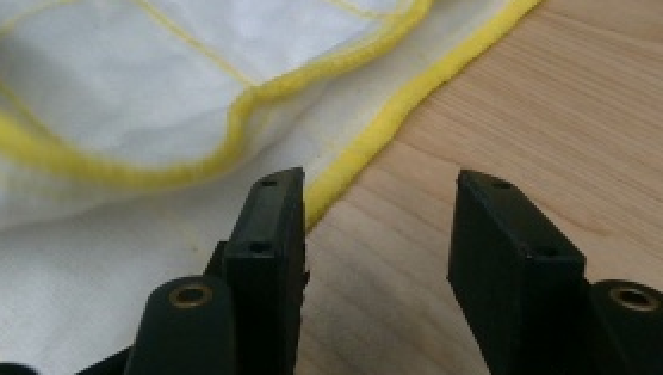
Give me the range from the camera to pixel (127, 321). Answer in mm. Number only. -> 113
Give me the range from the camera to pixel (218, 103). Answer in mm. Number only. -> 143
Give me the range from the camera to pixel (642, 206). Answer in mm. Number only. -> 141
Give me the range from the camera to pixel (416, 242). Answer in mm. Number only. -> 130
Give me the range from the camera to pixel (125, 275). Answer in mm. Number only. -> 119
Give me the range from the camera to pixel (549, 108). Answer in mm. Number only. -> 158
